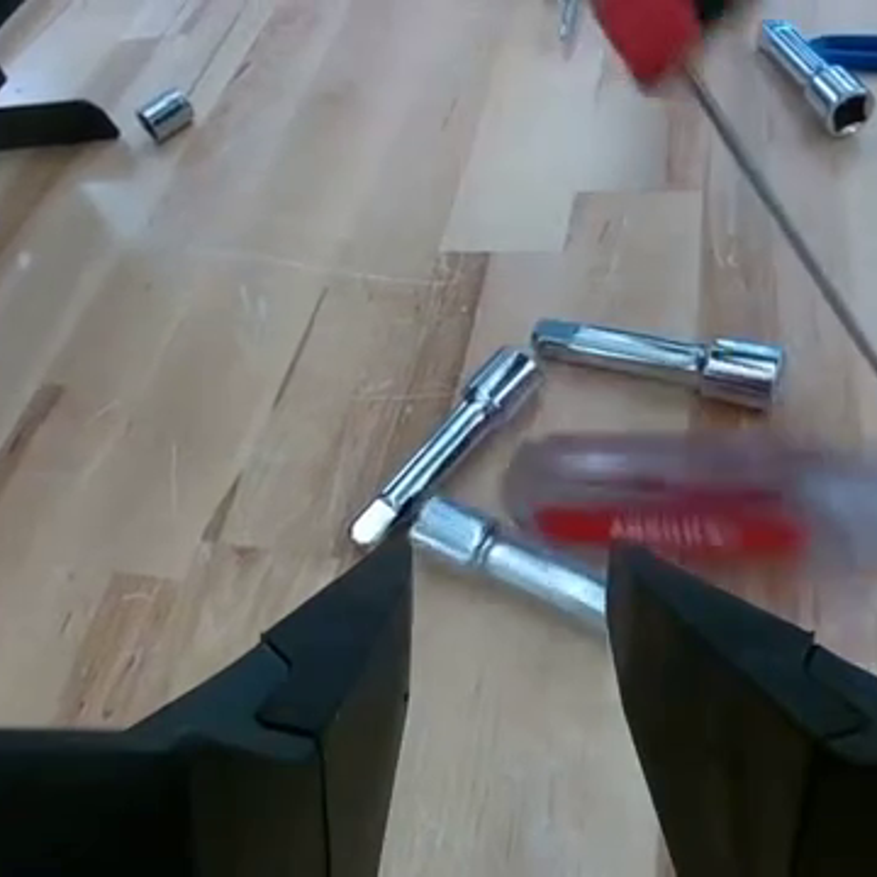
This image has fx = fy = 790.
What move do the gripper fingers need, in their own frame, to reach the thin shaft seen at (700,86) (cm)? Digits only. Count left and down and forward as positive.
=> -8.8, -8.2, +23.0
